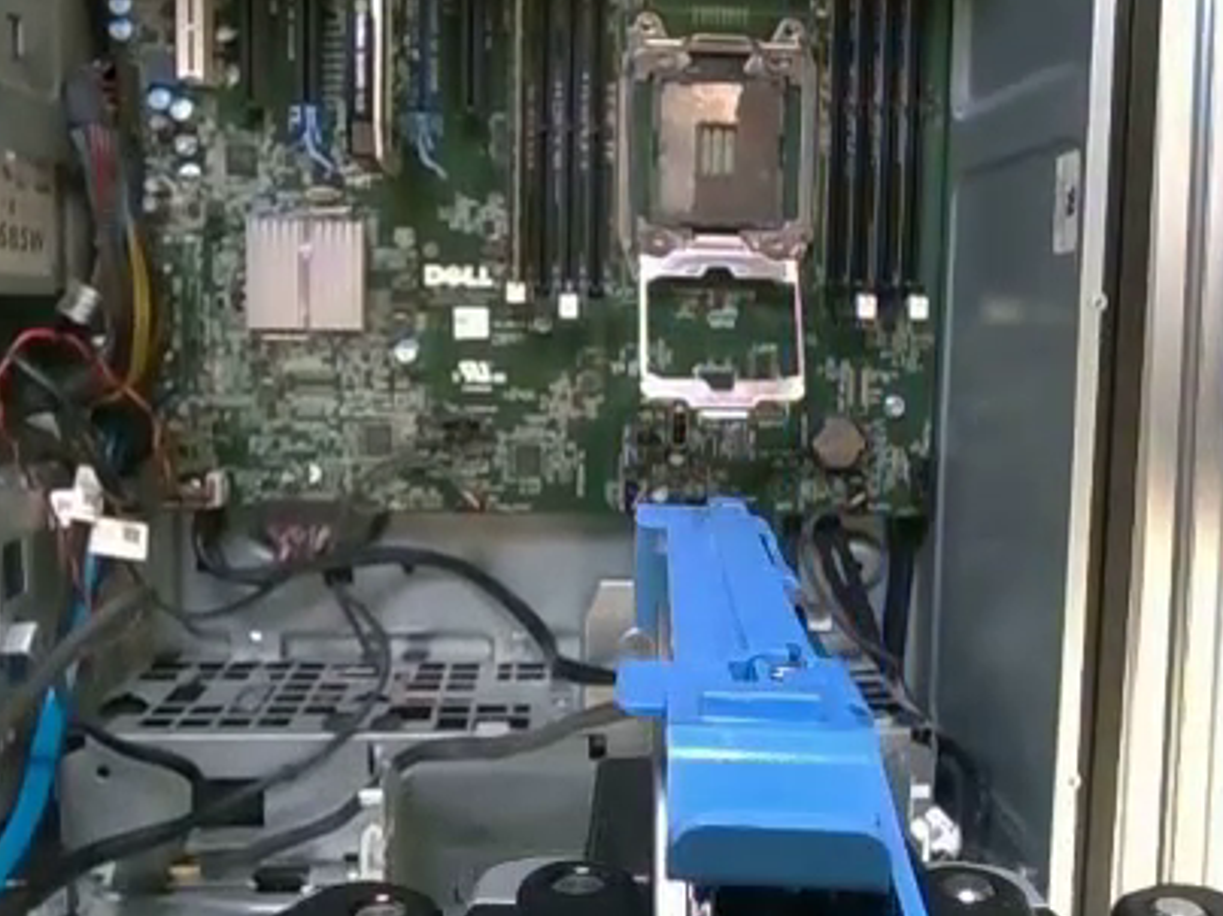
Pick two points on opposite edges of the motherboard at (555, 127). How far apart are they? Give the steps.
Actual span: about 31.5 cm
Endpoints: (136, 123), (946, 132)
Span in the image = sqrt((946 - 136)^2 + (132 - 123)^2) = 810 px
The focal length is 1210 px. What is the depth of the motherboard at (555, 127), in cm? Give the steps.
Distance from the camera = focal length * actual span / span in the image = 1210 * 31.5 / 810 = 47.1 cm
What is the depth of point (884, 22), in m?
0.474
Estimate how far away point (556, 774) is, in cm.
40.5
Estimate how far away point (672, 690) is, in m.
0.127
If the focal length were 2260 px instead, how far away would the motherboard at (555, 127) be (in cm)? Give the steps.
Distance from the camera = focal length * actual span / span in the image = 2260 * 31.5 / 810 = 87.9 cm
